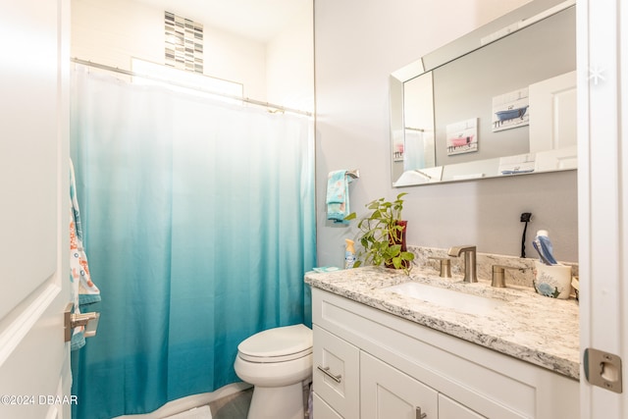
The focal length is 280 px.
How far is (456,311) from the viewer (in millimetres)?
767

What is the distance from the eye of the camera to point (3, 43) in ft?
0.93

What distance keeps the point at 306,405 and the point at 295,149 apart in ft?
5.17

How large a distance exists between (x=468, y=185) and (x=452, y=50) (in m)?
0.59

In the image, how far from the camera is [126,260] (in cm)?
142

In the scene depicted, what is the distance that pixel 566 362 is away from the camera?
51 cm

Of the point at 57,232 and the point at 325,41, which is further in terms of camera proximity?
the point at 325,41

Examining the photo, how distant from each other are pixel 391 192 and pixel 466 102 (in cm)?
54

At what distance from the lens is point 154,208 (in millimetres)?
1464

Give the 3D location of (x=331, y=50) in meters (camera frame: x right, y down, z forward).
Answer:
(0.12, -1.09, 1.90)

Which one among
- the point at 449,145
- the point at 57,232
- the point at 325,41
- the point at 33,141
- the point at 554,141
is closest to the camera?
the point at 33,141

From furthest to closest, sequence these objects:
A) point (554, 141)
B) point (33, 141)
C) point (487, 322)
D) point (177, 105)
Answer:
point (177, 105)
point (554, 141)
point (487, 322)
point (33, 141)

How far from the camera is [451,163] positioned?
4.00ft

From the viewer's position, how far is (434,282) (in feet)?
3.69

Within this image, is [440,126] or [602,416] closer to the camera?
[602,416]

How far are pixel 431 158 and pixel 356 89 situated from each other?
70cm

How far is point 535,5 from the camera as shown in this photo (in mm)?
972

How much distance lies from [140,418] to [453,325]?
167 cm

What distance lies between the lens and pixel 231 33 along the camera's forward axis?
254 cm

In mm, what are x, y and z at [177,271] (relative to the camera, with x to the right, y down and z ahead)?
(-752, 339, 1526)

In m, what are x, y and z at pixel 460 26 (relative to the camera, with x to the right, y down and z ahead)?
(0.62, -0.78, 1.17)

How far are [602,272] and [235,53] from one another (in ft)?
9.51
